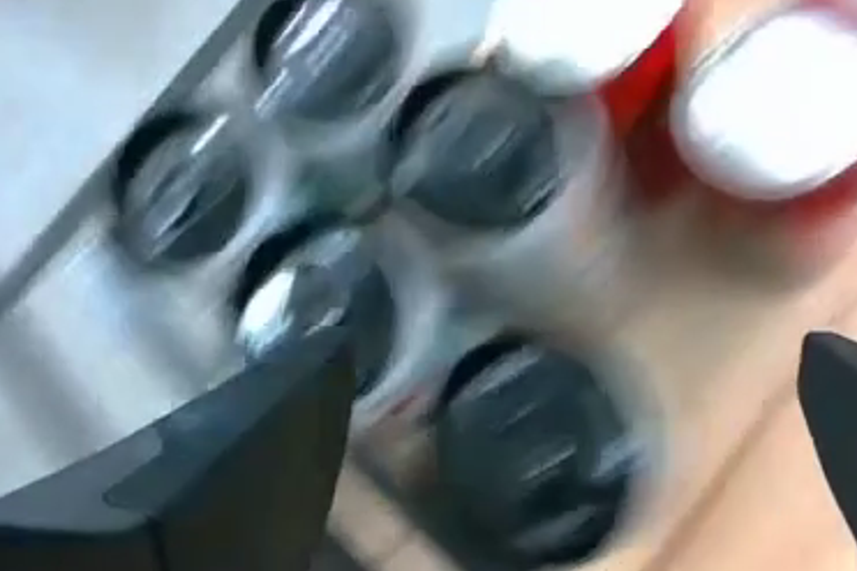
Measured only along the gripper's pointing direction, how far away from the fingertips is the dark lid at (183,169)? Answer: Around 11.4 cm forward.
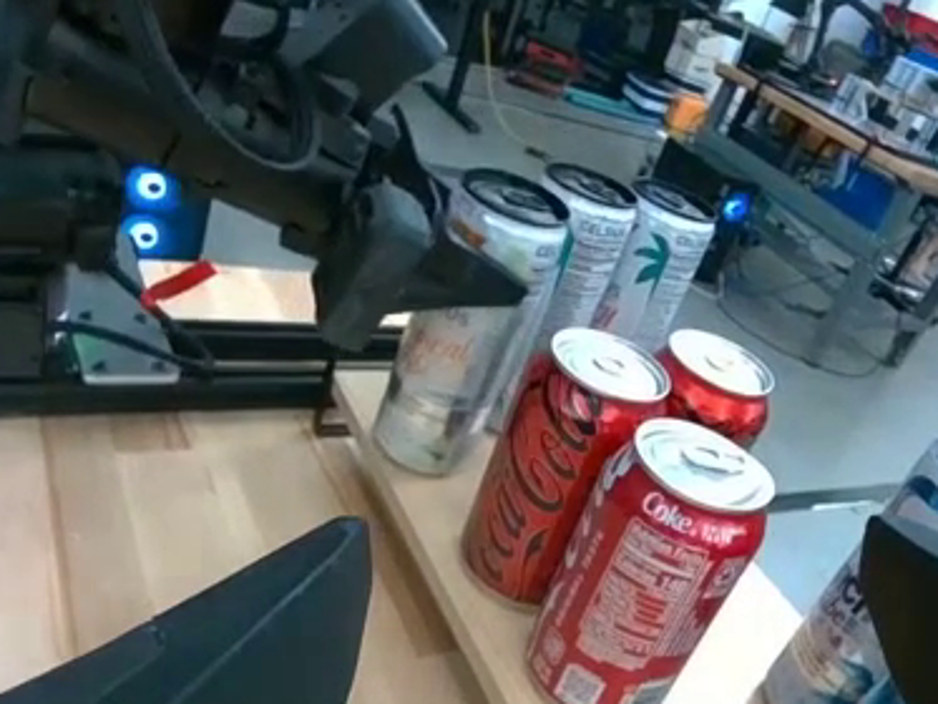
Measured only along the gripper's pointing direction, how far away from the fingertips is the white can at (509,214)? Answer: Around 28.3 cm forward.
